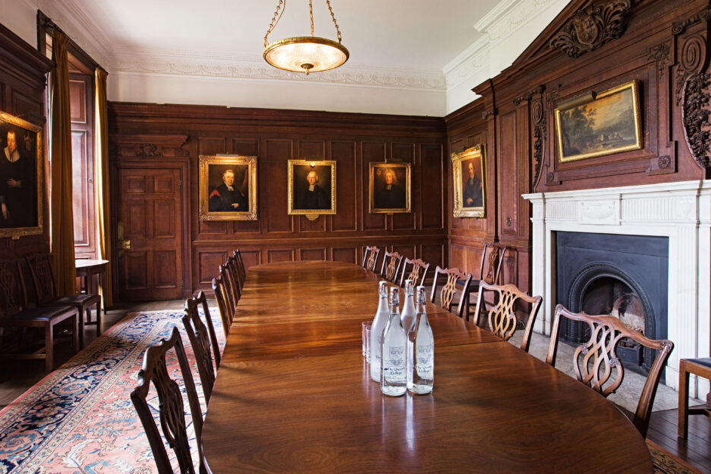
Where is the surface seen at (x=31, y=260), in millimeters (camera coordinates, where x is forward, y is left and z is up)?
(4136, 3319, -242)

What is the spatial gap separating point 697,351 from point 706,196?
114 cm

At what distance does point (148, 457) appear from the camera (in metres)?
2.30

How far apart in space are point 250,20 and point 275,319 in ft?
15.8

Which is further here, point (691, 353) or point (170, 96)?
point (170, 96)

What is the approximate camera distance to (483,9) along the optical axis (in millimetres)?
5314

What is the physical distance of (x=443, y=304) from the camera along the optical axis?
291 centimetres

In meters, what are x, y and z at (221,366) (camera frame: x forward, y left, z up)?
(1.58, 0.52, -0.50)

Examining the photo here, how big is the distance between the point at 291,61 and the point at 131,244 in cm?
449

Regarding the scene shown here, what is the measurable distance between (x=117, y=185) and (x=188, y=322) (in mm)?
5886

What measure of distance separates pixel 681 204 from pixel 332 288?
2.75 meters

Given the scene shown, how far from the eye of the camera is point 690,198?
3.05 metres

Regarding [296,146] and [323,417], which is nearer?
[323,417]

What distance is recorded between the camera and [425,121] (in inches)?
288

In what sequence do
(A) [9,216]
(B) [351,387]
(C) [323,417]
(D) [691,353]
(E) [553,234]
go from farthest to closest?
(E) [553,234], (A) [9,216], (D) [691,353], (B) [351,387], (C) [323,417]

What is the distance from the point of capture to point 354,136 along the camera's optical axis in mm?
7169

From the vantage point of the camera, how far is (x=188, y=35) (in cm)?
595

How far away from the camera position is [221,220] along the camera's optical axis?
6.70 metres

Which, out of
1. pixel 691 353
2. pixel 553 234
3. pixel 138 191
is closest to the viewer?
pixel 691 353

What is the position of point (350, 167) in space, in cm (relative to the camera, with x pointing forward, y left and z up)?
(720, 8, 124)

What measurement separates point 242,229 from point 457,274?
4.78 m

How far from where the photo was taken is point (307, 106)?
23.2 feet

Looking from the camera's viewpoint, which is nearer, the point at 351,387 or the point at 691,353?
the point at 351,387
